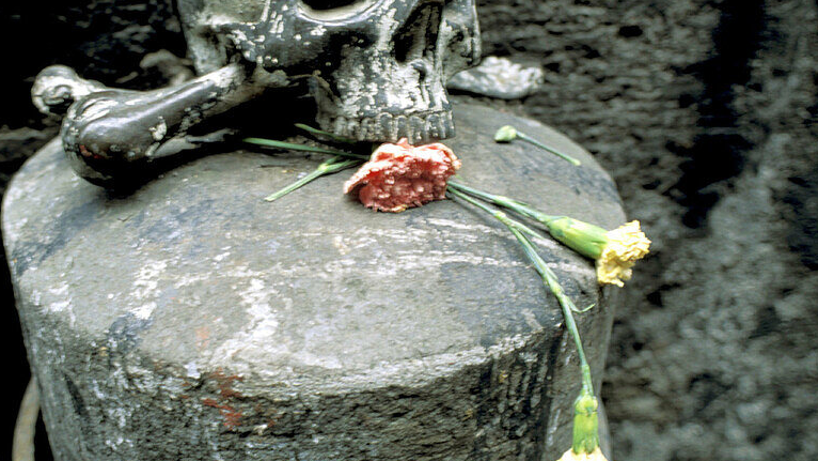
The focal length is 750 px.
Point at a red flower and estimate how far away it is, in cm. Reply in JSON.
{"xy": [404, 177], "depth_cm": 39.0}
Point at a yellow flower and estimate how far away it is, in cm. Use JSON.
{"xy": [602, 246], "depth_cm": 37.6}
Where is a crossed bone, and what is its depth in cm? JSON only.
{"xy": [141, 118], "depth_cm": 40.6}
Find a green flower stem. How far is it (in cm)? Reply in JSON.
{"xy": [543, 273], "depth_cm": 36.3}
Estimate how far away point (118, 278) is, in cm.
37.0
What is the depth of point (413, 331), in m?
0.334
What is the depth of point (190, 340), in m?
0.333
